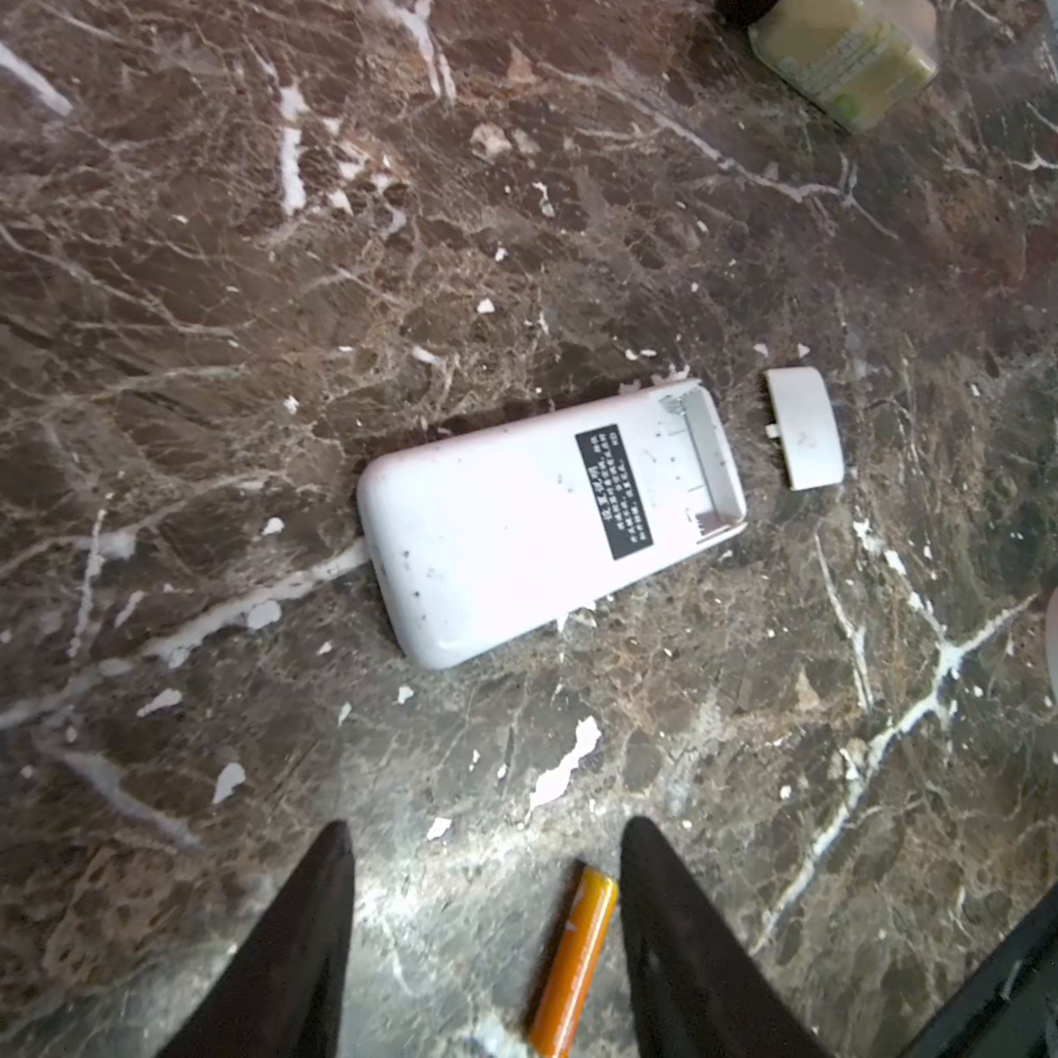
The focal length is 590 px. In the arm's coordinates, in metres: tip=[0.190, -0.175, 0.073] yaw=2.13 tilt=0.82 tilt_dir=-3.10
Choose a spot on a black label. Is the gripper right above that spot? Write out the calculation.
Black label: at (603, 446)
Going straight down, the gripper lands at: (356, 781)
Error right in the picture ≈ 0.067 m
Error up in the picture ≈ 0.087 m
Picture right, in the arm's axes = (cos(yaw), sin(yaw)) = (cos(2.13), sin(2.13)) = (-0.531, 0.848)
Picture up, in the arm's axes = (-sin(yaw), cos(yaw)) = (-0.848, -0.531)
Move = error right × picture right + error up × picture up = 0.067 × (-0.531, 0.848) + 0.087 × (-0.848, -0.531) = (-0.109, 0.011) m
New position = tip + move = (0.190, -0.175) + (-0.109, 0.011) = (0.081, -0.164) m
Distance to move = √((-0.109)² + 0.011²) = 0.110 m
Lined up (within 0.02 m)? 0.110 ≥ 0.02, so no
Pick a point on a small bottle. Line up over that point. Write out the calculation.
Small bottle: at (850, 49)
Going straight down, the gripper lands at: (356, 781)
Error right in the picture ≈ 0.212 m
Error up in the picture ≈ 0.285 m
Picture right, in the arm's axes = (cos(yaw), sin(yaw)) = (cos(2.13), sin(2.13)) = (-0.531, 0.848)
Picture up, in the arm's axes = (-sin(yaw), cos(yaw)) = (-0.848, -0.531)
Move = error right × picture right + error up × picture up = 0.212 × (-0.531, 0.848) + 0.285 × (-0.848, -0.531) = (-0.354, 0.028) m
New position = tip + move = (0.190, -0.175) + (-0.354, 0.028) = (-0.164, -0.147) m
Distance to move = √((-0.354)² + 0.028²) = 0.355 m
Lined up before the move (within 0.02 m)? 0.355 ≥ 0.02, so no
